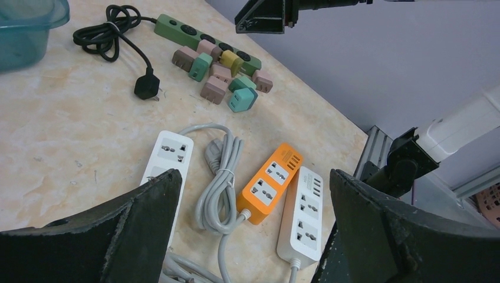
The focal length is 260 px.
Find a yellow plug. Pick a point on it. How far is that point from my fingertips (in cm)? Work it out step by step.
Where the fingertips would meet: at (254, 174), depth ~ 14.9 cm
Yellow plug: at (261, 194), depth ~ 35.6 cm
Forward = object depth - fingertip depth = 35.6 - 14.9 = 20.7 cm
Right of the fingertips ~ 1.0 cm
Down from the fingertips ~ 5.4 cm
Distance = sqrt(forward**2 + right**2 + down**2) = sqrt(20.7**2 + 1.0**2 + 5.4**2) = 21.4 cm
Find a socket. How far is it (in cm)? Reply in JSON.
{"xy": [299, 238], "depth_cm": 33.7}
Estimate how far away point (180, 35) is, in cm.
54.8
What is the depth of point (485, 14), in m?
0.557
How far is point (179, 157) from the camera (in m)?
0.336
